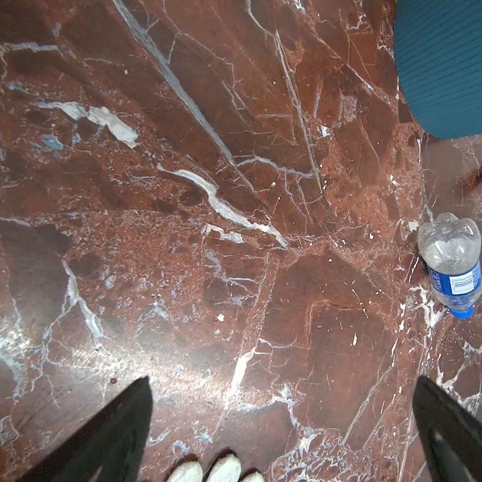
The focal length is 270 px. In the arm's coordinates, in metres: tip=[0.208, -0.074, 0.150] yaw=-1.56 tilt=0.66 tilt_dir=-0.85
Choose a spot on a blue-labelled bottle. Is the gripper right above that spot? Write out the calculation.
Blue-labelled bottle: at (450, 236)
Where the gripper would land: (188, 299)
Gap right in the picture ≈ 0.271 m
Gap up in the picture ≈ 0.043 m
Picture right, in the arm's axes = (cos(yaw), sin(yaw)) = (cos(-1.56), sin(-1.56)) = (0.011, -1.000)
Picture up, in the arm's axes = (-sin(yaw), cos(yaw)) = (1.000, 0.011)
Move = gap right × picture right + gap up × picture up = 0.271 × (0.011, -1.000) + 0.043 × (1.000, 0.011) = (0.046, -0.271) m
New position = tip + move = (0.208, -0.074) + (0.046, -0.271) = (0.254, -0.345) m
Length of the move = √(0.046² + (-0.271)²) = 0.275 m
Lined up (within 0.02 m)? 0.275 ≥ 0.02, so no
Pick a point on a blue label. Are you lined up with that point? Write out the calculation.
Blue label: at (453, 285)
Where the gripper would land: (188, 299)
Gap right in the picture ≈ 0.297 m
Gap up in the picture ≈ -0.012 m (measured in the arm's xy plane; from this camera angle, the point appears above the landing spot)
Picture right, in the arm's axes = (cos(yaw), sin(yaw)) = (cos(-1.56), sin(-1.56)) = (0.011, -1.000)
Picture up, in the arm's axes = (-sin(yaw), cos(yaw)) = (1.000, 0.011)
Move = gap right × picture right + gap up × picture up = 0.297 × (0.011, -1.000) + (-0.012) × (1.000, 0.011) = (-0.009, -0.297) m
New position = tip + move = (0.208, -0.074) + (-0.009, -0.297) = (0.199, -0.371) m
Length of the move = √((-0.009)² + (-0.297)²) = 0.297 m
Lined up (within 0.02 m)? 0.297 ≥ 0.02, so no
